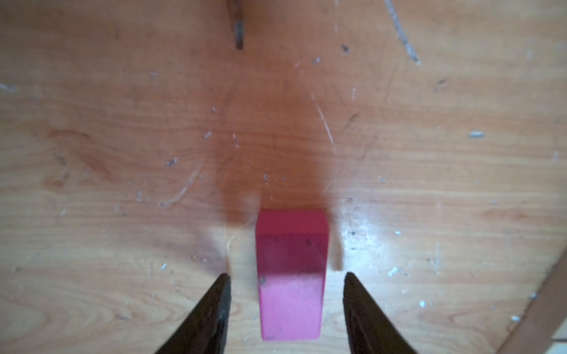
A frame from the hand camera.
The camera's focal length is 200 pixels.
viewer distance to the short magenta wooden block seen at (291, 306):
9 centimeters
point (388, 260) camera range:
10 centimeters
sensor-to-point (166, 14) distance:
6 centimeters
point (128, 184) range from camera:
8 centimeters
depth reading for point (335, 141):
8 centimeters
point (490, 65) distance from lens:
7 centimeters
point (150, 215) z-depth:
9 centimeters
